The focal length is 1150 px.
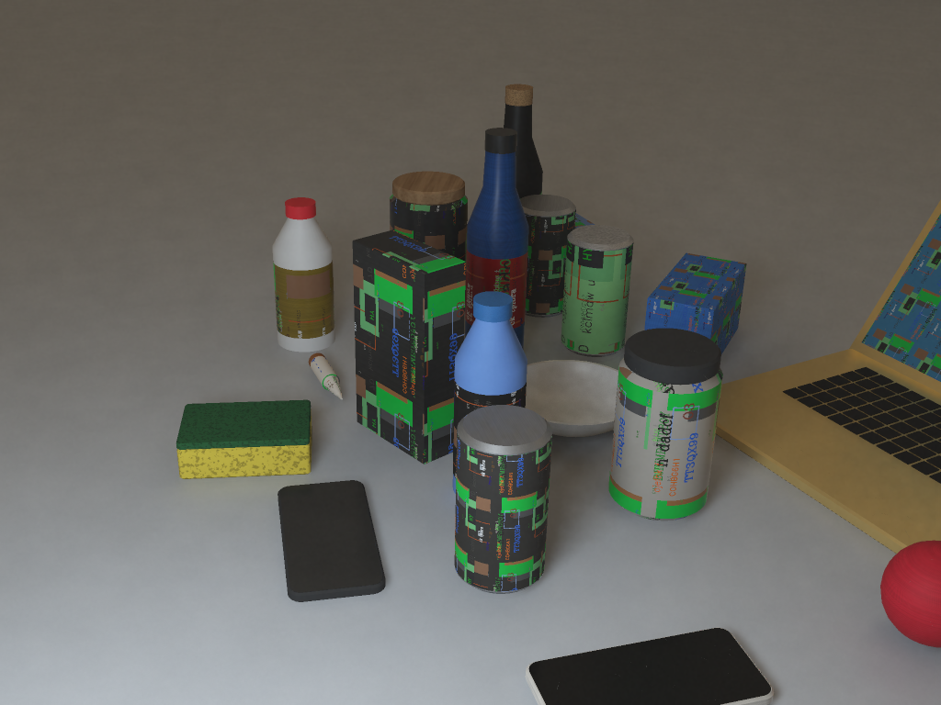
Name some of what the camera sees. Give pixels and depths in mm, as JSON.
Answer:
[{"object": "box", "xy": [407, 341], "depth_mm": 941}, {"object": "jar", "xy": [665, 423], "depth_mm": 861}]

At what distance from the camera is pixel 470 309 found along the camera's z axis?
1133 mm

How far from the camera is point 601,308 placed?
44.99 inches

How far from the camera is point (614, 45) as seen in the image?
2681 mm

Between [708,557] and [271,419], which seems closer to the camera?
[708,557]

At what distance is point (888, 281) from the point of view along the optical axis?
1.376m

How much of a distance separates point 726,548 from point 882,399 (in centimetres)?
29.4

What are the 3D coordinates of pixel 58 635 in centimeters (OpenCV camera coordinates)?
(-27.6, 19.0, 76.7)

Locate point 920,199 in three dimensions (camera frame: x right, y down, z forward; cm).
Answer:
(65.4, -22.3, 166.7)

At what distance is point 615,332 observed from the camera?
1.160m

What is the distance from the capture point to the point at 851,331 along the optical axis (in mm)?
1240

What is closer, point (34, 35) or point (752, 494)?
point (752, 494)

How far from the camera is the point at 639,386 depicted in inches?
33.85

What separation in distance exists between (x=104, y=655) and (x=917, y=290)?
83.0 centimetres

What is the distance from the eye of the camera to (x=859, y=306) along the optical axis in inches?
51.38

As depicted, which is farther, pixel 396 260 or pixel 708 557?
pixel 396 260

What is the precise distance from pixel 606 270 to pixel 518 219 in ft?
0.344

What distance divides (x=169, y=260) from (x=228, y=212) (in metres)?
0.184
